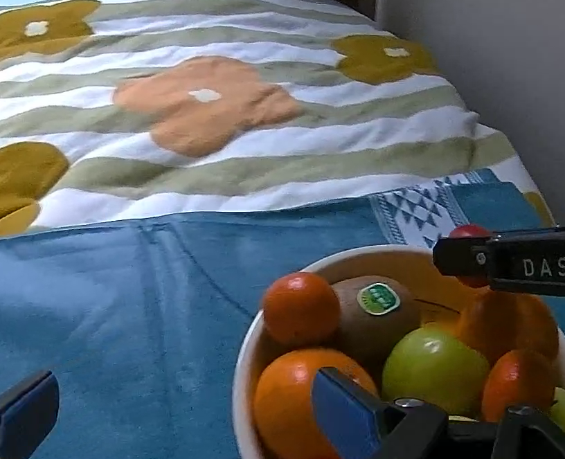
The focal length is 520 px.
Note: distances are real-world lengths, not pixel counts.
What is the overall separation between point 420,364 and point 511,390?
0.045 metres

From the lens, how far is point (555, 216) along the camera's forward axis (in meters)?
0.910

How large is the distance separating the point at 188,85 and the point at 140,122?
0.133 metres

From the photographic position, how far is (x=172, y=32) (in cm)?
95.6

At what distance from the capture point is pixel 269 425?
20.5 cm

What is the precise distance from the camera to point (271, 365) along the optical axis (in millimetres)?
221

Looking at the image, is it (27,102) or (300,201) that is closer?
(300,201)

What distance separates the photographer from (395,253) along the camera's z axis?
29.7 cm

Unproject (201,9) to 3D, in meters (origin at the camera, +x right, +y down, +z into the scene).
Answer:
(-0.159, -0.478, 1.038)

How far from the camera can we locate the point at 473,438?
0.306ft

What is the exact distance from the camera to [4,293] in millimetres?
277

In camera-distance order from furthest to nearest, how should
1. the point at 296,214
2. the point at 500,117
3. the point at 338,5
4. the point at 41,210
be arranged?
the point at 338,5
the point at 500,117
the point at 41,210
the point at 296,214

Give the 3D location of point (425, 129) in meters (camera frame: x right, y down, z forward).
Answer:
(0.227, -0.155, 0.780)

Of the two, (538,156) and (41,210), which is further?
(538,156)

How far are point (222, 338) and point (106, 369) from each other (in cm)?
6.5

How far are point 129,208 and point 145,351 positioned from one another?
385mm

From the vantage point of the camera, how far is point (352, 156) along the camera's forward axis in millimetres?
737
